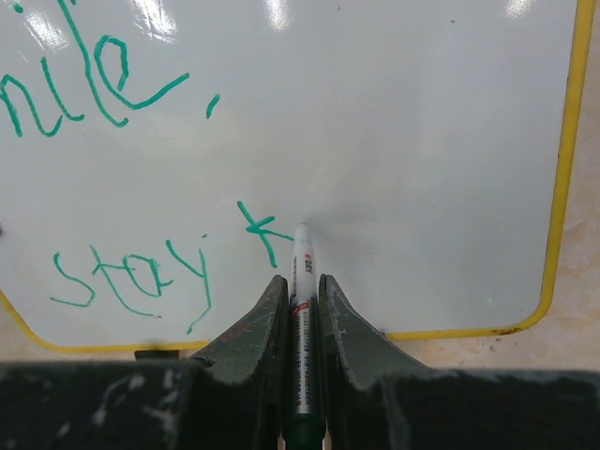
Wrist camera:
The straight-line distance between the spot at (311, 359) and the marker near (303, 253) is 7.5 cm.
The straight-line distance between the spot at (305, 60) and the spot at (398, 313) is 15.7 cm.
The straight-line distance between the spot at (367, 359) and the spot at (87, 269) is 23.1 cm.
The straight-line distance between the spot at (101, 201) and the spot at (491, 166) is 20.8 cm.
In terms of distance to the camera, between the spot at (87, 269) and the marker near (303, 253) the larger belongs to the spot at (87, 269).
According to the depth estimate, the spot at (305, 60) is 18.0 cm from the camera.
